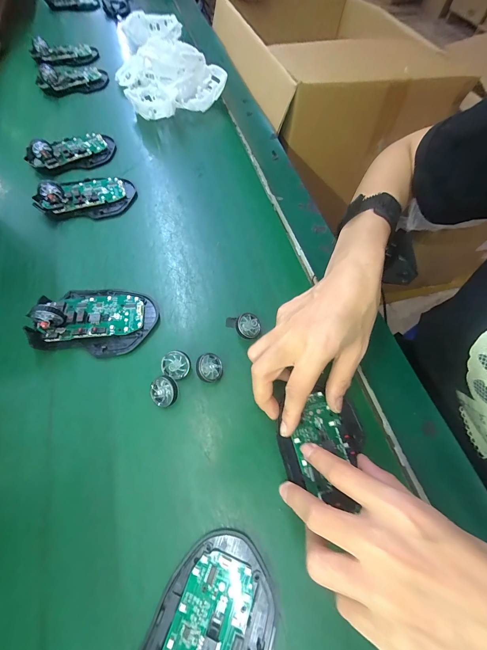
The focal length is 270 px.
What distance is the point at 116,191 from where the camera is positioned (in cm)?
36.8

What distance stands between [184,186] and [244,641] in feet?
1.530

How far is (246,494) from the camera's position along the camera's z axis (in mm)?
220

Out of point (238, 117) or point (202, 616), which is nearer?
point (202, 616)

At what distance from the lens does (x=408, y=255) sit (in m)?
0.287

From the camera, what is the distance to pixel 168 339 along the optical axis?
0.904 feet

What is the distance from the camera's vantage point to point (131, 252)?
1.105 ft

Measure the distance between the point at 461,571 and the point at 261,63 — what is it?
80.9 centimetres

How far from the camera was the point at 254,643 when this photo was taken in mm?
177

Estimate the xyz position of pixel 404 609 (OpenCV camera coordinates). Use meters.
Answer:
(0.081, 0.143, 0.137)

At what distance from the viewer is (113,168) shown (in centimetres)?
40.4

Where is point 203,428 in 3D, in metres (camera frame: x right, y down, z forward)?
(-0.036, 0.092, 0.245)

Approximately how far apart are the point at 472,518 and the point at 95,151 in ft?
2.021

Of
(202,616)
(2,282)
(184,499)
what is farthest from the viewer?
(2,282)

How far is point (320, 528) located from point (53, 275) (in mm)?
358

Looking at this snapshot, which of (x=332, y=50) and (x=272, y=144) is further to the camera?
(x=332, y=50)

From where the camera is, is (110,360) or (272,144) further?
(272,144)

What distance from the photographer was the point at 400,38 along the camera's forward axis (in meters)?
0.699

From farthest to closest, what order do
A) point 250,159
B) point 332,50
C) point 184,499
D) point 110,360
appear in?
point 332,50
point 250,159
point 110,360
point 184,499

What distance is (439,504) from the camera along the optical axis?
0.756 ft

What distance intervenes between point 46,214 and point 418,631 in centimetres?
48.8

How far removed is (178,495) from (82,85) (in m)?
0.706

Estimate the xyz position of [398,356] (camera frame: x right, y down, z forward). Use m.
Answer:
(0.159, 0.032, 0.281)
